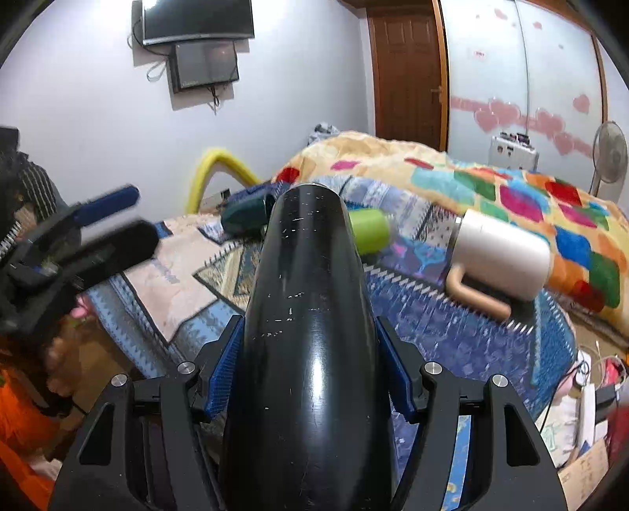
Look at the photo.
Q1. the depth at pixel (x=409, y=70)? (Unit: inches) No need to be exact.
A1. It's roughly 73 inches from the lens.

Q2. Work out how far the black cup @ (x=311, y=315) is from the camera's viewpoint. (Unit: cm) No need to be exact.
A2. The black cup @ (x=311, y=315) sits about 9 centimetres away.

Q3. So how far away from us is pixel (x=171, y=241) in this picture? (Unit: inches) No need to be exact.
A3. Around 16 inches.

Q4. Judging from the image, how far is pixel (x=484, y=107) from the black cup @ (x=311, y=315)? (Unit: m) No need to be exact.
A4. Close to 2.21 metres.

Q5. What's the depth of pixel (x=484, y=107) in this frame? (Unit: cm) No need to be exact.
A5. The depth is 125 centimetres.

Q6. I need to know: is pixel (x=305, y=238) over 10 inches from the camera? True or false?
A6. false

